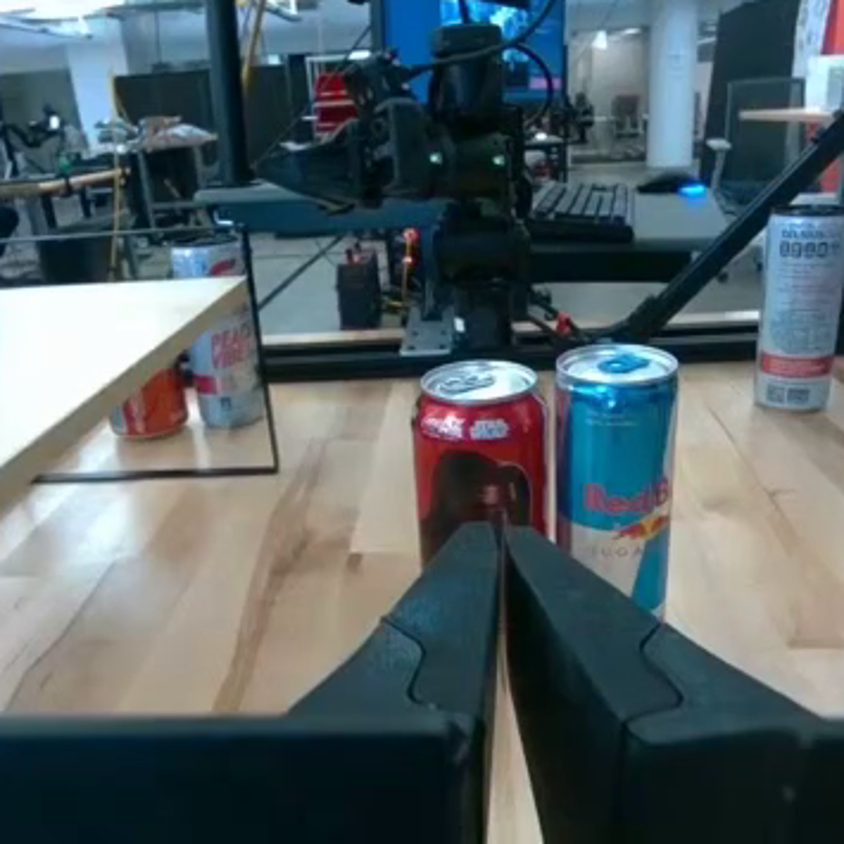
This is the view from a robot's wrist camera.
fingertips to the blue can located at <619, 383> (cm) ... 21.9
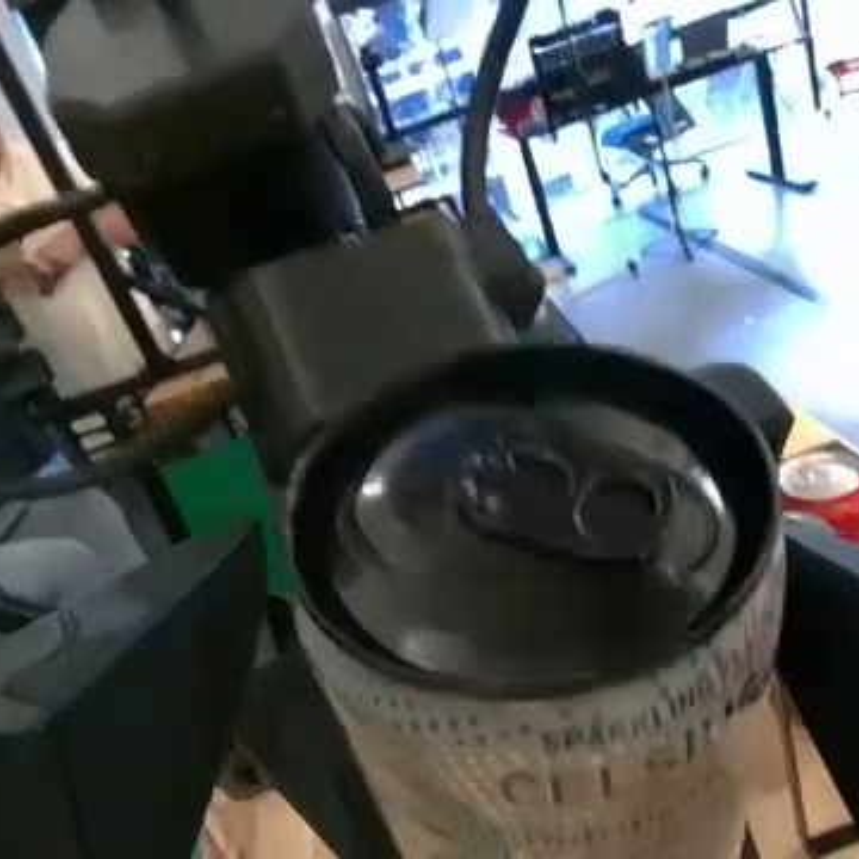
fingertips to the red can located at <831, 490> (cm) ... 44.5
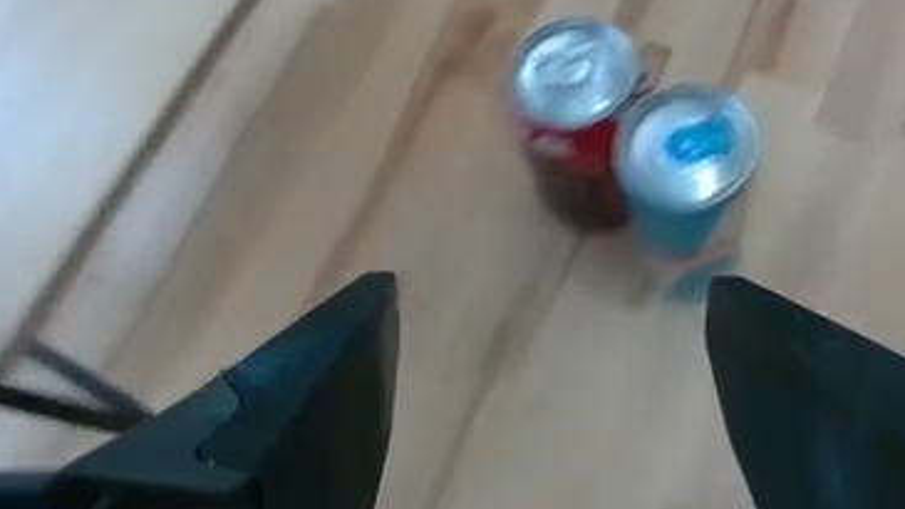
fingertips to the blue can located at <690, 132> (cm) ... 21.3
